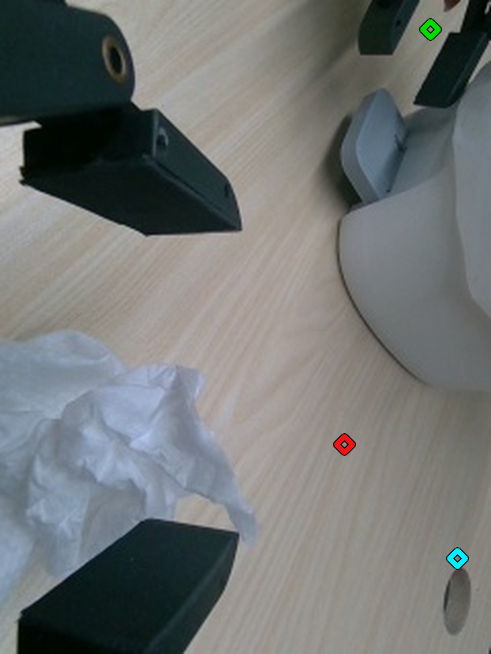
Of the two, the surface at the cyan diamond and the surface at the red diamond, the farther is the surface at the cyan diamond.
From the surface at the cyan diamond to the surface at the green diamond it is 443mm.
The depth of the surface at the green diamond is 382mm.
